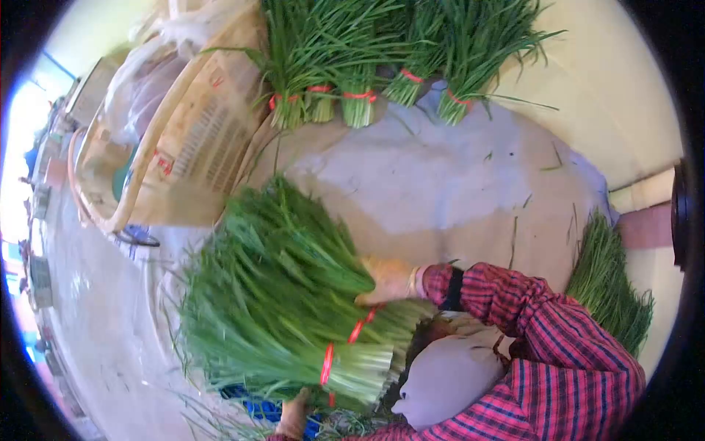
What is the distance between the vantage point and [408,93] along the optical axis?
53.1 cm

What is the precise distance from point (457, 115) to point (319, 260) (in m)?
0.513

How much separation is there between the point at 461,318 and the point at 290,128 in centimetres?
66.4

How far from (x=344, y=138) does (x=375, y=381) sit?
1.769 ft

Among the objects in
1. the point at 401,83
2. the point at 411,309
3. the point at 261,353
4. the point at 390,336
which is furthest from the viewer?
the point at 401,83

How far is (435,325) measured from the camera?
481 mm

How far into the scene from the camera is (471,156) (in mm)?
534

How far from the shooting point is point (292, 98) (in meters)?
0.491

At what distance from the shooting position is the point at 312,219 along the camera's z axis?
1.632 feet

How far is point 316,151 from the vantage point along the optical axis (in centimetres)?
56.5

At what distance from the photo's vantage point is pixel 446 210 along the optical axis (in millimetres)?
523

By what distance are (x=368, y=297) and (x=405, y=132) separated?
1.379 feet

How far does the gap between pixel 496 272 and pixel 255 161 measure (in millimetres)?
612

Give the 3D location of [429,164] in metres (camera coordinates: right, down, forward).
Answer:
(0.216, -0.130, 0.543)

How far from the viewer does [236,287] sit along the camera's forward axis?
14.24 inches

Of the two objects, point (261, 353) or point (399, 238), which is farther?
point (399, 238)

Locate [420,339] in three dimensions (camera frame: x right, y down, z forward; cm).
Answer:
(18.9, 31.1, 48.6)

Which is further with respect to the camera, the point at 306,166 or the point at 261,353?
the point at 306,166

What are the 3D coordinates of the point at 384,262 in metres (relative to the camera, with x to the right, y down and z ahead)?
(0.073, 0.086, 0.406)

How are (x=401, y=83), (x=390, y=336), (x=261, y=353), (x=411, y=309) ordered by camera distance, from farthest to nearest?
(x=401, y=83)
(x=411, y=309)
(x=390, y=336)
(x=261, y=353)

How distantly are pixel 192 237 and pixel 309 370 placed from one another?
35.2 centimetres

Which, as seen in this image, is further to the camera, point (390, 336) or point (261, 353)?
point (390, 336)

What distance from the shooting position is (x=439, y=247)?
1.674 feet
